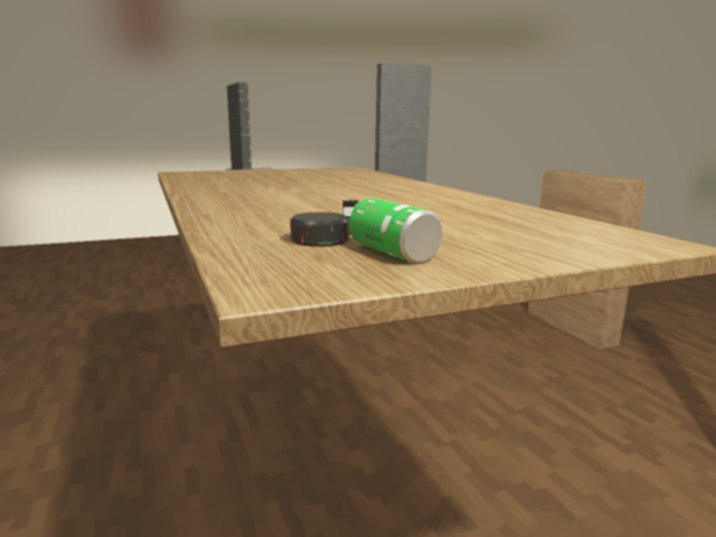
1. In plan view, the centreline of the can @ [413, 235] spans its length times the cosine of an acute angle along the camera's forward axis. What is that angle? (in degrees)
33
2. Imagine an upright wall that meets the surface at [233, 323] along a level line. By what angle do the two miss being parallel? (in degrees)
1
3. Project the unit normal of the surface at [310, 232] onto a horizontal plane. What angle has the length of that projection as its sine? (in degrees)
90
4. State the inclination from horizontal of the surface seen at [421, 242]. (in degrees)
90
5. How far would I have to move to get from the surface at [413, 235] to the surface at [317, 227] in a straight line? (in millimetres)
149
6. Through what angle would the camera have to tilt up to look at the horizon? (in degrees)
16
